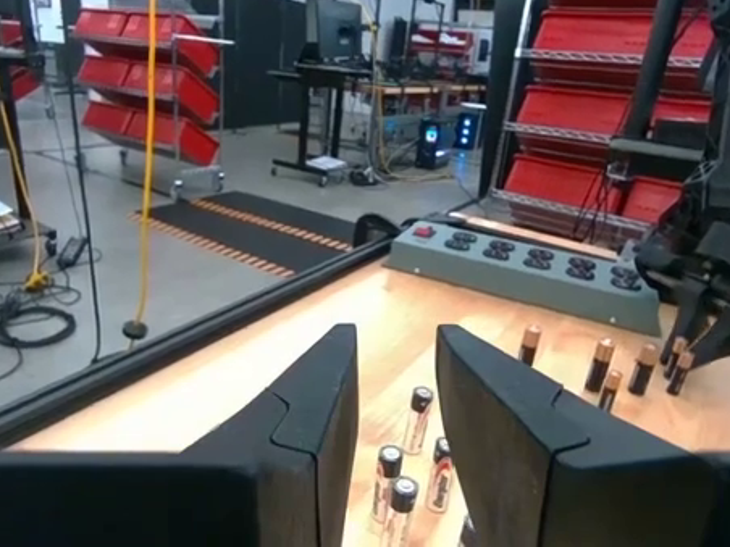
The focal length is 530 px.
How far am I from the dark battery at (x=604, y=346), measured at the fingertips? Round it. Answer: 42 centimetres.
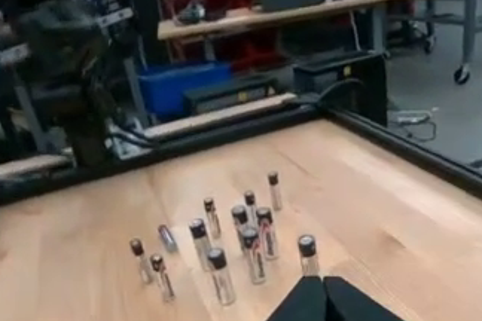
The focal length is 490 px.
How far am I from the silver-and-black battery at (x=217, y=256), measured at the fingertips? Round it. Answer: 27 centimetres.
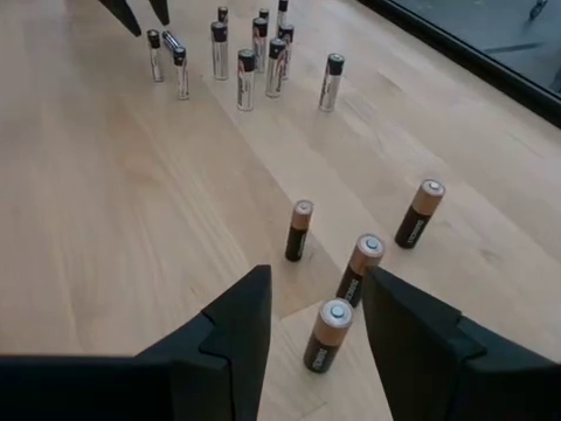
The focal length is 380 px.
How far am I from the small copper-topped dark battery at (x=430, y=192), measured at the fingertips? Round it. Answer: 12 centimetres.
